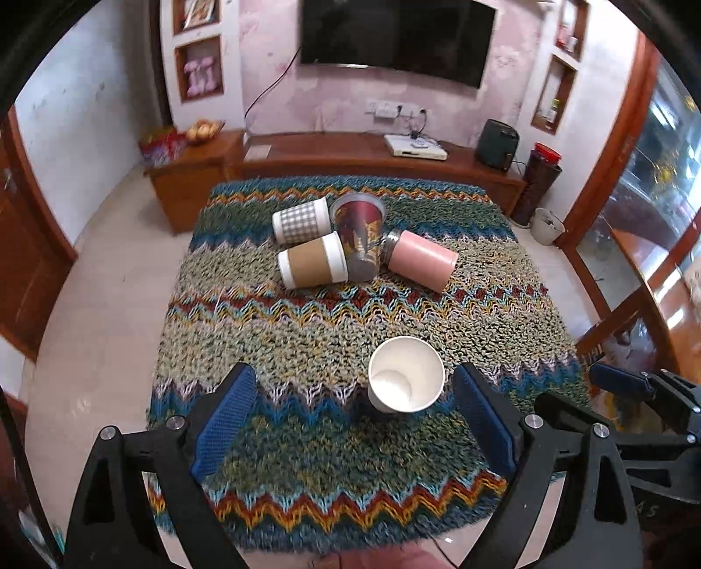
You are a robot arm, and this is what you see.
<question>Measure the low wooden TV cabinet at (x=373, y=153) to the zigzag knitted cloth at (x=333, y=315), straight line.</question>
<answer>122.2 cm.</answer>
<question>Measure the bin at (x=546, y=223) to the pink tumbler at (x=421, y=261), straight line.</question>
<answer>169.2 cm.</answer>
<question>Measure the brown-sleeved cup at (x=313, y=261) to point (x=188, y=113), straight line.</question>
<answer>152.9 cm.</answer>
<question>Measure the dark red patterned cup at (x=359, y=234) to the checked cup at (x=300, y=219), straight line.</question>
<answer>9.7 cm.</answer>
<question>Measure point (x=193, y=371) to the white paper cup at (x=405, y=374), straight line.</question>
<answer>26.5 cm.</answer>
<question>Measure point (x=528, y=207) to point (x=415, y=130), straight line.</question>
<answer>93.5 cm.</answer>
